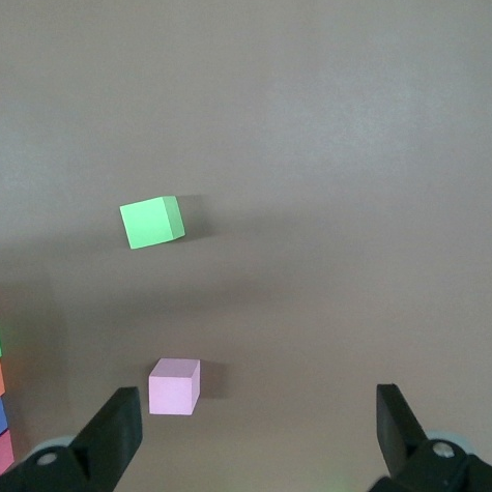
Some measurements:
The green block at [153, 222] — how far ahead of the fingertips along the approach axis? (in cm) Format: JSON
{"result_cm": 37.1}

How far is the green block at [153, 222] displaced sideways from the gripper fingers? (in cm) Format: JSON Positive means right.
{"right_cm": -16.0}

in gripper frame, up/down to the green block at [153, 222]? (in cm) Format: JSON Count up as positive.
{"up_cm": 4.7}

